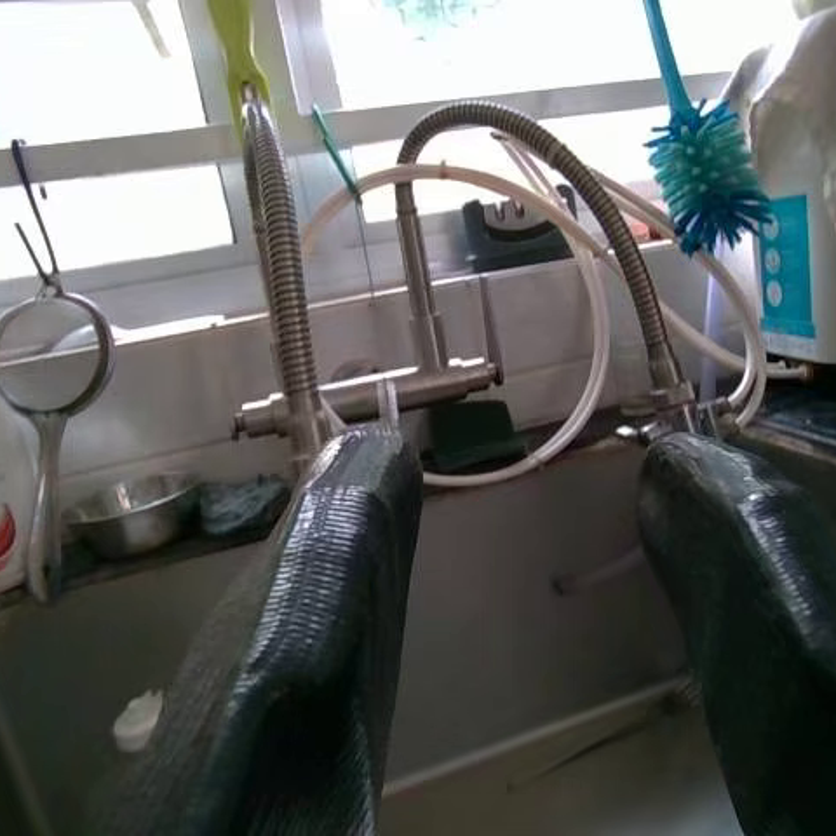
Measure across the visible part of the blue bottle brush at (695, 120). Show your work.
Actual span ≈ 4.7 cm
Edge pixels: (652, 136), (729, 108)
Span in pixels = √((729 - 652)² + (136 - 108)²) = 82 px
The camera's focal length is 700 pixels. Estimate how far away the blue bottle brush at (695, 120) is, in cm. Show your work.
Distance from the camera = focal length · actual span / span in pixels = 700 · 4.7 / 82 = 40.1 cm
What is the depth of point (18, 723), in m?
0.44
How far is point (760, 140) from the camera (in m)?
0.50
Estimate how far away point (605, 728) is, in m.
0.57
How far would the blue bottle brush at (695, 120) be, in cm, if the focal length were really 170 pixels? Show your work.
Distance from the camera = focal length · actual span / span in pixels = 170 · 4.7 / 82 = 9.7 cm
